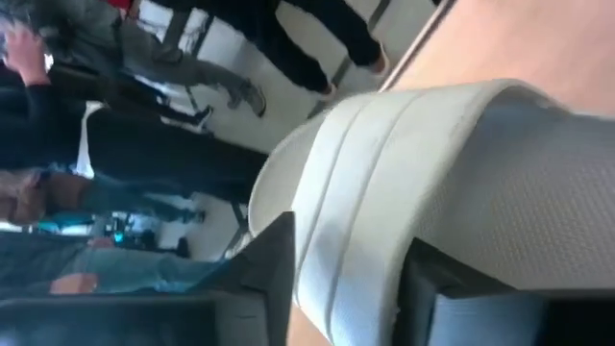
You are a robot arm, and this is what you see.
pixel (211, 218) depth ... 251.7 cm.
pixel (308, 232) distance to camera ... 11.5 cm.
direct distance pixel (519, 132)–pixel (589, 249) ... 4.0 cm.
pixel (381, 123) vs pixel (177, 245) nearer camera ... Pixel (381, 123).
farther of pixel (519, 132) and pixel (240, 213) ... Pixel (240, 213).
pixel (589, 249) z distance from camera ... 9.1 cm.
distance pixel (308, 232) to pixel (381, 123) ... 4.6 cm.
